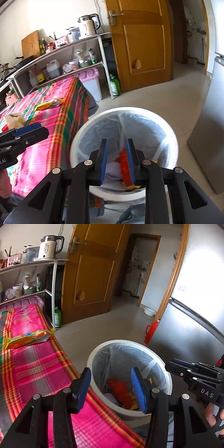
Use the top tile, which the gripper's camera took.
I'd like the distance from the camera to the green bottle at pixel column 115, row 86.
114.7 centimetres
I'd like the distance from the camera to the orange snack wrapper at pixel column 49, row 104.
29.8 centimetres
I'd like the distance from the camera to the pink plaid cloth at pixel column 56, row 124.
24.2 centimetres
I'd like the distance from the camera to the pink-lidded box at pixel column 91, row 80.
103.4 centimetres
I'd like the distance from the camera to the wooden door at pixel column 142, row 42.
94.1 centimetres
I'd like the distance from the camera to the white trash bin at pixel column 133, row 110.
29.2 centimetres
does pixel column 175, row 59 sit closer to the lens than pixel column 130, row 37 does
no
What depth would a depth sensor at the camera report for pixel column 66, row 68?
110.7 centimetres
